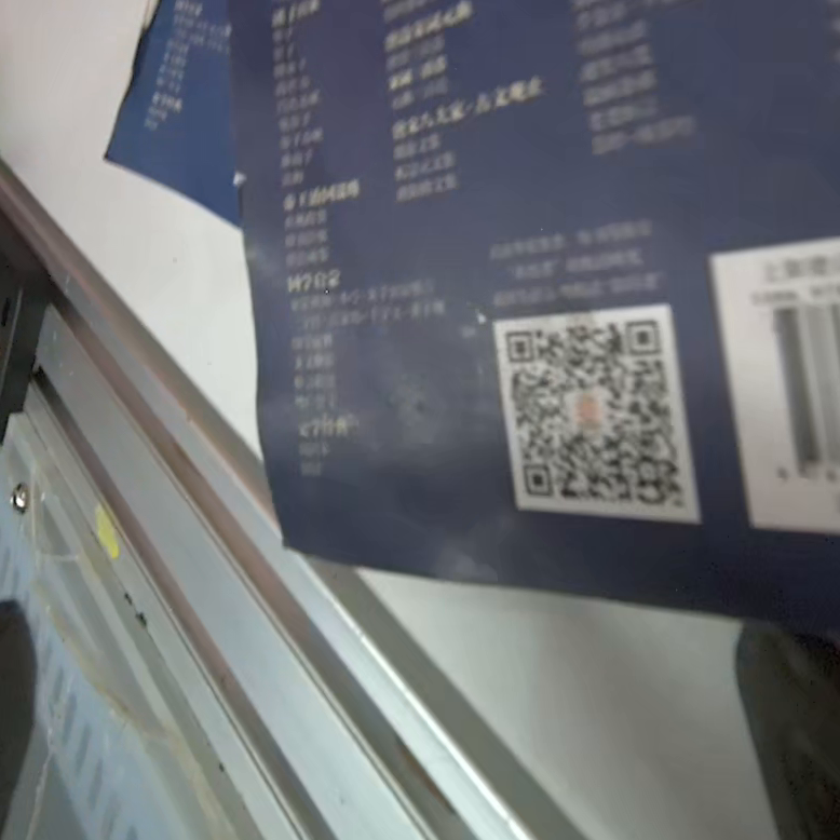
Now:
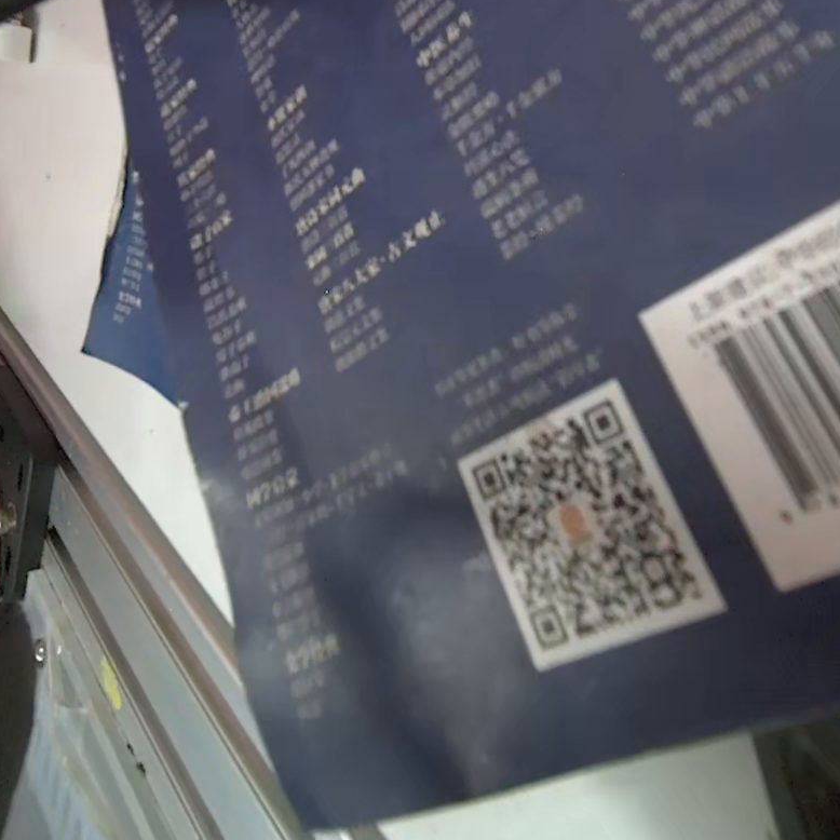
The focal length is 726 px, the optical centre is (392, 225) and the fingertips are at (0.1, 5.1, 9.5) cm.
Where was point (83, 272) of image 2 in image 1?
[101, 79]
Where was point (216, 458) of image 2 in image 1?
[266, 234]
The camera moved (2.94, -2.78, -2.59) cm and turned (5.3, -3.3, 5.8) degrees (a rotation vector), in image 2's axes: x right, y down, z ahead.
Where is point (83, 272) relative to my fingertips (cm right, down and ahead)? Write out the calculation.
Match in image 1: (101, 79)
Lens distortion: small, but non-square pixels can throw off triangulation
Estimated depth: about 28.5 cm
Right of the camera = (x - centre x) * depth / focal length = (83 - 392) * 28.5 / 726 = -12.1 cm
Down from the camera = (y - centre y) * depth / focal length = (272 - 225) * 28.5 / 726 = 1.8 cm
Offset = (right, down, depth) - fingertips = (-12.1, 1.8, 28.5) - (0.1, 5.1, 9.5) = (-12.2, -3.3, 19.0) cm
If I closed now, would that point be between the fingertips? no
